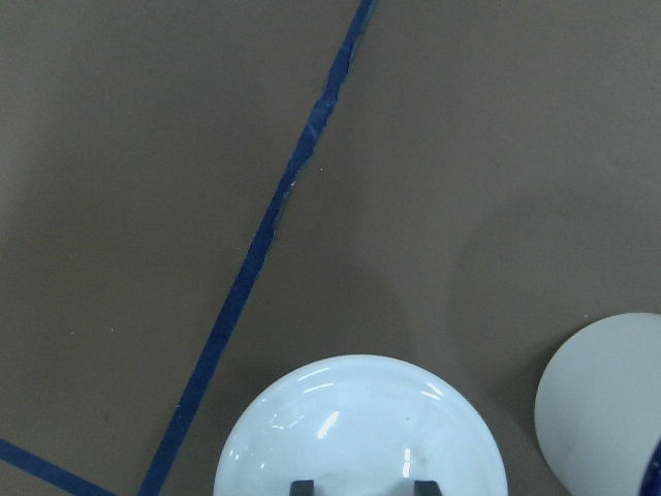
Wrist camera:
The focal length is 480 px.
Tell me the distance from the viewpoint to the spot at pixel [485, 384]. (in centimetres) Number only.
23.7
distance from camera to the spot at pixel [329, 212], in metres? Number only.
0.237
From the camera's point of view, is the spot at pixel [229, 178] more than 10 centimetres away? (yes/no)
yes
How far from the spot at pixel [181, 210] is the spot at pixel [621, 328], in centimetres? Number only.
21.6
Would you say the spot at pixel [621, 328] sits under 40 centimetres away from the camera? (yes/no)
yes
